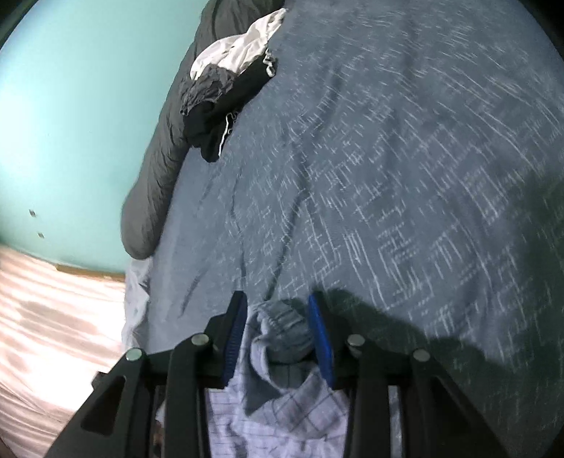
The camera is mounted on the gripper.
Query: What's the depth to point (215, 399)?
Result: about 21.0cm
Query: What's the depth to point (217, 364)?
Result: about 6.8cm
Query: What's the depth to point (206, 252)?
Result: about 34.1cm
